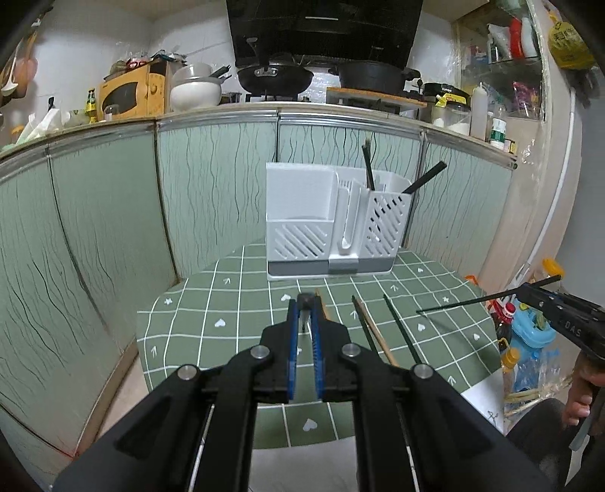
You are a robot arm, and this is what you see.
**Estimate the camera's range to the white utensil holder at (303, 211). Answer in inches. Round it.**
14 inches.

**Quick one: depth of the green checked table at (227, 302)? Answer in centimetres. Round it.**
34 centimetres.

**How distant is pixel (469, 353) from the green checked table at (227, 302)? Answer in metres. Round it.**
0.39 metres.

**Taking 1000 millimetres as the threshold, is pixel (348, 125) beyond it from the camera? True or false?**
False.

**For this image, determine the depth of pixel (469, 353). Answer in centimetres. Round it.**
26 centimetres.

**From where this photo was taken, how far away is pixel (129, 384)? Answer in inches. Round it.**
21 inches.

